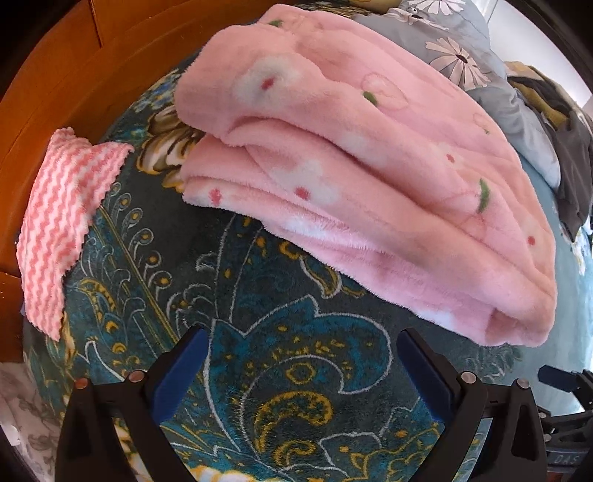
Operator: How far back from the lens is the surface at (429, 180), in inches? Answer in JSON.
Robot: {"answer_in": 4}
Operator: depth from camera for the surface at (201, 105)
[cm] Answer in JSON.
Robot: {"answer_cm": 9}
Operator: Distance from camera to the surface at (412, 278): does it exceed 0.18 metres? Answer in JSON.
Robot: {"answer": false}
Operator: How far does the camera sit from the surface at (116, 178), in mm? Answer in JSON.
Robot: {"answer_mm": 171}
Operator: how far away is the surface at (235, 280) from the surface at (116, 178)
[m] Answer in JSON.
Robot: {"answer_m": 0.18}
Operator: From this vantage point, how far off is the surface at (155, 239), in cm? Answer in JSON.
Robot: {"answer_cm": 16}
